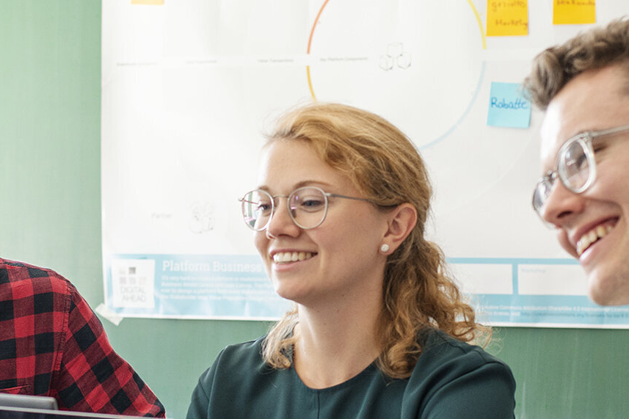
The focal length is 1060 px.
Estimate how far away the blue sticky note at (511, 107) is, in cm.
244.5
